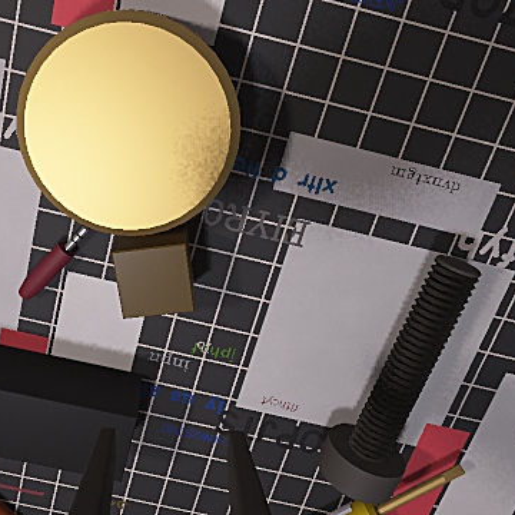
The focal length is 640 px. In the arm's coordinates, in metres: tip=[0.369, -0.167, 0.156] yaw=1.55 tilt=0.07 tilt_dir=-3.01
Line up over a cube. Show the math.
Cube: pixel (155, 273)
Where the gripper would land: (176, 288)
Gap right in the picture ≈ -0.008 m
Gap up in the picture ≈ 0.006 m
Picture right, in the arm's axes = (cos(yaw), sin(yaw)) = (cos(1.55), sin(1.55)) = (0.021, 1.000)
Picture up, in the arm's axes = (-sin(yaw), cos(yaw)) = (-1.000, 0.021)
Move = gap right * picture right + gap up * picture up = -0.008 * (0.021, 1.000) + 0.006 * (-1.000, 0.021) = (-0.006, -0.008) m
Goal = tip + move = (0.369, -0.167) + (-0.006, -0.008) = (0.363, -0.175) m
Length of the move = sqrt((-0.006)^2 + (-0.008)^2) = 0.010 m
Lined up before the move (within 0.02 m)? 0.010 < 0.02, so yes
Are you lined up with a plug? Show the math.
Plug: pixel (50, 266)
Where the gripper would land: (176, 288)
Gap right in the picture ≈ -0.056 m
Gap up in the picture ≈ 0.000 m
Picture right, in the arm's axes = (cos(yaw), sin(yaw)) = (cos(1.55), sin(1.55)) = (0.021, 1.000)
Picture up, in the arm's axes = (-sin(yaw), cos(yaw)) = (-1.000, 0.021)
Move = gap right * picture right + gap up * picture up = -0.056 * (0.021, 1.000) + 0.000 * (-1.000, 0.021) = (-0.001, -0.056) m
Goal = tip + move = (0.369, -0.167) + (-0.001, -0.056) = (0.368, -0.223) m
Length of the move = sqrt((-0.001)^2 + (-0.056)^2) = 0.056 m
Lined up (within 0.02 m)? 0.056 >= 0.02, so no
